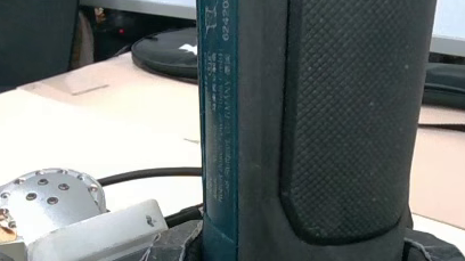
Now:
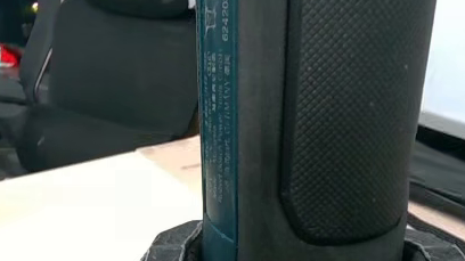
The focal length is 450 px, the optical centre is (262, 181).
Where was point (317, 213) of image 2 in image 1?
moved
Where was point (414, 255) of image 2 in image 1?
on the gripper
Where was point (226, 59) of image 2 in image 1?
on the gripper
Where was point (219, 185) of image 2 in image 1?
on the gripper
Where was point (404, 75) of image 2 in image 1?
on the gripper
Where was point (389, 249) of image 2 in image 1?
on the gripper
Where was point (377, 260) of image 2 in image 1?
on the gripper
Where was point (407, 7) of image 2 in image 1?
on the gripper
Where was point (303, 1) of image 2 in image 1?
on the gripper
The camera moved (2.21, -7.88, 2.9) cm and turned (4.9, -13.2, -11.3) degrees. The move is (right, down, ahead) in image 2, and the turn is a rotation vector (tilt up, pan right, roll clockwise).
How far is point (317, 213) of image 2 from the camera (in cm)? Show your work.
Same point in image 1: it moved, so can't triangulate
Estimated depth ≈ 6.5 cm
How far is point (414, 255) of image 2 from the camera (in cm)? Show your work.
Same point in image 1: it moves with the camera, so can't triangulate
Estimated depth ≈ 7.7 cm
